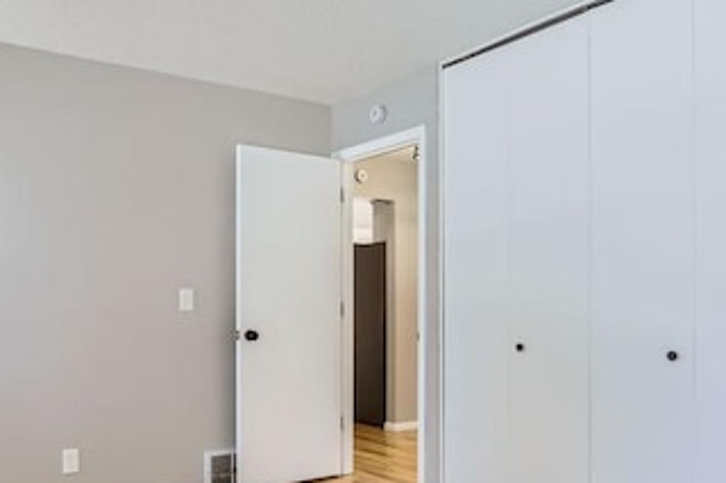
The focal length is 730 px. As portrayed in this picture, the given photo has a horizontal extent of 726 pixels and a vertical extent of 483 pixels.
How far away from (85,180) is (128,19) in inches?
36.8

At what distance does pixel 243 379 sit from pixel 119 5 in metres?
2.15

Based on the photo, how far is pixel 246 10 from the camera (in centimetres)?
338

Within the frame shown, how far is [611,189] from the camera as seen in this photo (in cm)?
333

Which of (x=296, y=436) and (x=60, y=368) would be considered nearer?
(x=60, y=368)

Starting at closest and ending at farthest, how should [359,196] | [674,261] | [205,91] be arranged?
[674,261] → [205,91] → [359,196]

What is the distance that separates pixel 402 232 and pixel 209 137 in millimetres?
2805

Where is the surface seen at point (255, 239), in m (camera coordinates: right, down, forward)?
(-0.66, -0.01, 4.38)

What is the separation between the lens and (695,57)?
3.08m

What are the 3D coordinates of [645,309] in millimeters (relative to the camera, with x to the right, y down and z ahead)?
(1165, 294, 3167)

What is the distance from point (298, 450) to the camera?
445 centimetres

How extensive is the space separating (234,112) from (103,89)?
83cm

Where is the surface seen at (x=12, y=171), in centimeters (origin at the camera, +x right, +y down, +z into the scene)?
(-181, -36, 365)

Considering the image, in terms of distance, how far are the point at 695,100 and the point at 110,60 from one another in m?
2.87

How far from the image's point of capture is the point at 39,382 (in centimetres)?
364

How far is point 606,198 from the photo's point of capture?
3345 mm

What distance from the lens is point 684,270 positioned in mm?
3047

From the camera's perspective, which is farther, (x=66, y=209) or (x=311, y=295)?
(x=311, y=295)

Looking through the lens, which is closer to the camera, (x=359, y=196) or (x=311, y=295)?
(x=311, y=295)

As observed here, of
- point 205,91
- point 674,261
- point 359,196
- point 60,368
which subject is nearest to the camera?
point 674,261

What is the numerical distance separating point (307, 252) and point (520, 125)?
61.5 inches

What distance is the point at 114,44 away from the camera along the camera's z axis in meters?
3.75

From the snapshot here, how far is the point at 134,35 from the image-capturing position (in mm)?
3634
